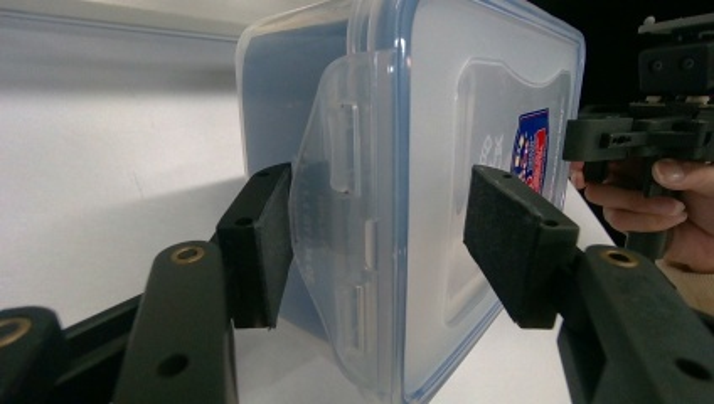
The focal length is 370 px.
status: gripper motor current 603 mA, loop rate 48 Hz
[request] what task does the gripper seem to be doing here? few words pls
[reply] gripping a plastic container's lid
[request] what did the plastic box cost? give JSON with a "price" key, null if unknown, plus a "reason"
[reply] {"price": null, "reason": "can't tell the price from the photo"}
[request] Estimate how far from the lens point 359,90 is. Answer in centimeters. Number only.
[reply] 8.7
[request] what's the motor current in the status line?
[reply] The gripper motor current is 603 mA.
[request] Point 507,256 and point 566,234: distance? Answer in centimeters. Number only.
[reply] 1.6
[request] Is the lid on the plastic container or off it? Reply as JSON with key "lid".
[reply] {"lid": "on"}
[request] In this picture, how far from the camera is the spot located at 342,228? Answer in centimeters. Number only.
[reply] 9.9
